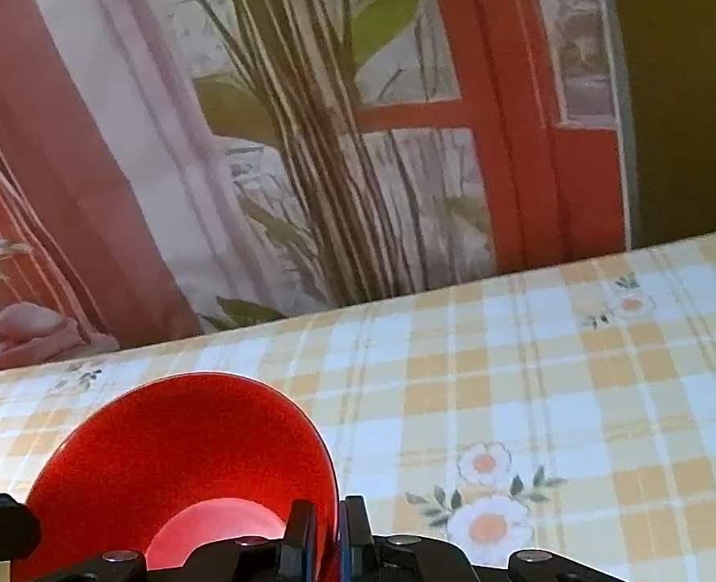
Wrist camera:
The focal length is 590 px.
> Find the distance between point (599, 22) and the camera. (in centimetres) A rough figure will do. Digits only.
35
> Please tell me the depth of point (278, 102) as seen from the camera. (in centimetres) A rough figure will do. Digits only.
42
> What depth would a depth sensor at the camera report for point (697, 0)? (in centimetres) A rough figure will do. Digits only.
34
> If I'm looking through this camera, how far away is point (331, 96)? (in centimetres) A rough figure will do. Digits only.
41
> I want the one farther from the camera, point (297, 256) or point (705, 71).
point (297, 256)
> depth from camera for point (521, 268)
(in centimetres) A rough figure will do. Digits only.
45
> How distant is point (278, 102) from point (705, 71)? (in centimetres) A rough figure will do. Digits only.
32
> How far apart are point (331, 96) and point (521, 268) in real space, point to point? (in centimetres) A rough figure will do. Digits only.
19
